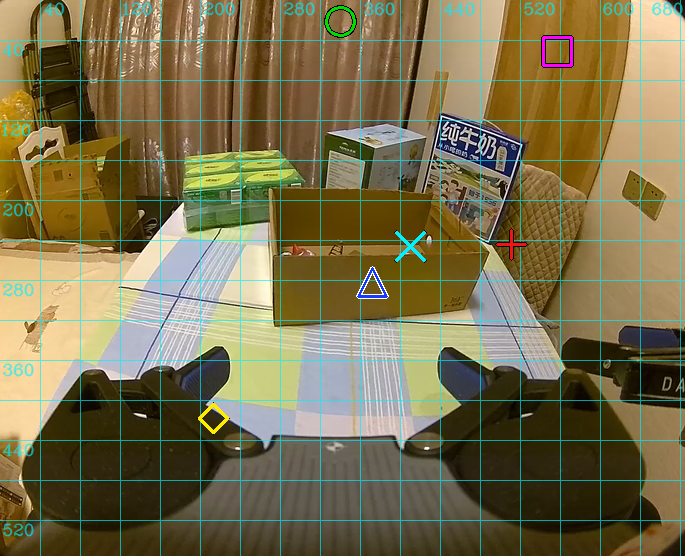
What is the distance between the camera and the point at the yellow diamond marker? About 67 millimetres.
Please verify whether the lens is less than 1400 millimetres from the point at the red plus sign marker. yes
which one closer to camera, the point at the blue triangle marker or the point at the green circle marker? That's the point at the blue triangle marker.
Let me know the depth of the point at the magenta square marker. That's 565 millimetres.
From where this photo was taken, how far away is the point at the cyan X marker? Roughly 699 millimetres from the viewpoint.
